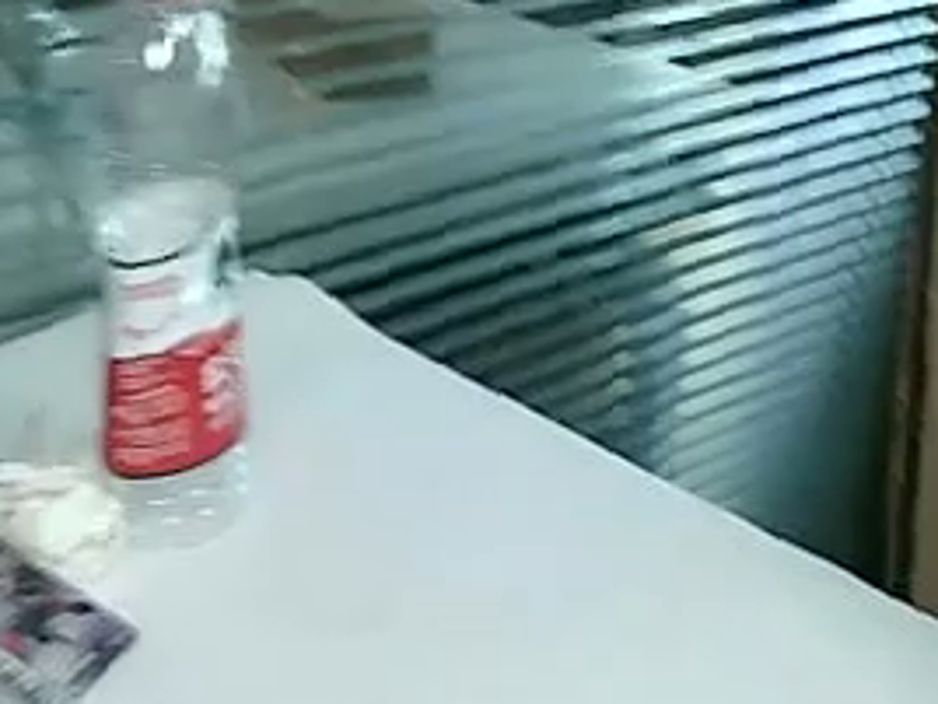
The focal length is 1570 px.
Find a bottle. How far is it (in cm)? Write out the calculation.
Position in the image: (176, 464)
Edge pixels: (96, 232), (236, 228)
Apparent span = sqrt((236 - 96)^2 + (232 - 228)^2) = 140 px
Physical span: about 5.0 cm
Distance = focal length * physical span / apparent span = 1570 * 5.0 / 140 = 56.1 cm
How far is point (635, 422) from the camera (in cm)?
115.6
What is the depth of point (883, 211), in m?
1.266
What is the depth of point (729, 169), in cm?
111.7
